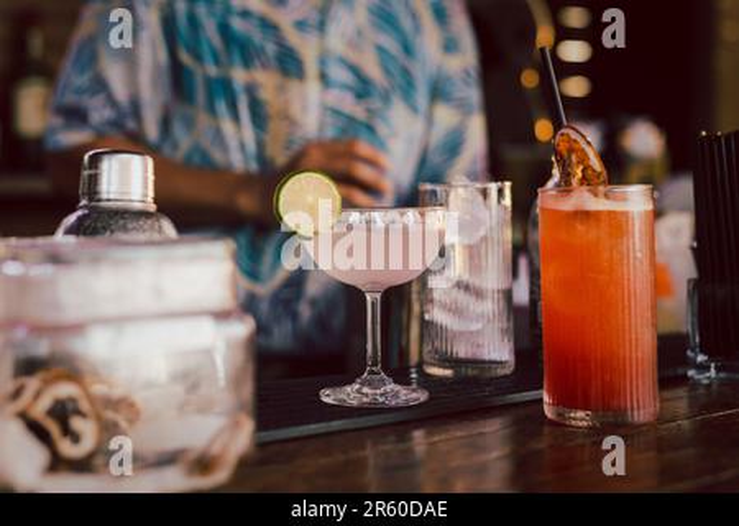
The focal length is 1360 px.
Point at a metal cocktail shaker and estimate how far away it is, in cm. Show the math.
Location: (117, 199)
Opposite edges: (81, 179), (176, 230)
Size in pixels = sqrt((176 - 81)**2 + (230 - 179)**2) = 108 px
Actual size ~ 6.9 cm
Depth = focal length * actual size / size in pixels = 1360 * 6.9 / 108 = 86.9 cm
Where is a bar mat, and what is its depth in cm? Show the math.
Location: (444, 395)
Opposite edges: (257, 418), (683, 359)
Size in pixels = sqrt((683 - 257)**2 + (418 - 359)**2) = 430 px
Actual size ~ 31.3 cm
Depth = focal length * actual size / size in pixels = 1360 * 31.3 / 430 = 99.0 cm
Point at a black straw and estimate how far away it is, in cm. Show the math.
Location: (552, 91)
Opposite edges: (544, 46), (560, 129)
Size in pixels = sqrt((560 - 544)**2 + (129 - 46)**2) = 85 px
Actual size ~ 6.2 cm
Depth = focal length * actual size / size in pixels = 1360 * 6.2 / 85 = 99.2 cm
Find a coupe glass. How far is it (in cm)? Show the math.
Location: (375, 272)
Opposite edges: (368, 406), (383, 209)
Size in pixels = sqrt((383 - 368)**2 + (406 - 209)**2) = 198 px
Actual size ~ 14.8 cm
Depth = focal length * actual size / size in pixels = 1360 * 14.8 / 198 = 101.7 cm
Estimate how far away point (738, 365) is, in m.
1.102
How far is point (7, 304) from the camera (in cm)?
74.9
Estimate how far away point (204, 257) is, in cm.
79.1
